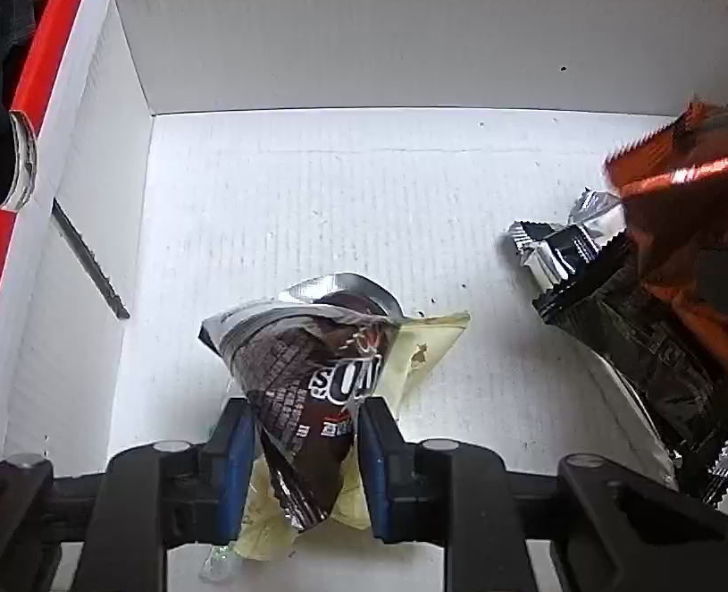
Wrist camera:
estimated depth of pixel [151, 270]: 0.247 m
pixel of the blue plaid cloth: no blue plaid cloth in this image
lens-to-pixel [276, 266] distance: 0.251 m
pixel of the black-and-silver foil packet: [599, 286]
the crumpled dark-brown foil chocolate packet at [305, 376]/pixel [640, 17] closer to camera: the crumpled dark-brown foil chocolate packet at [305, 376]
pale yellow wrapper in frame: yes
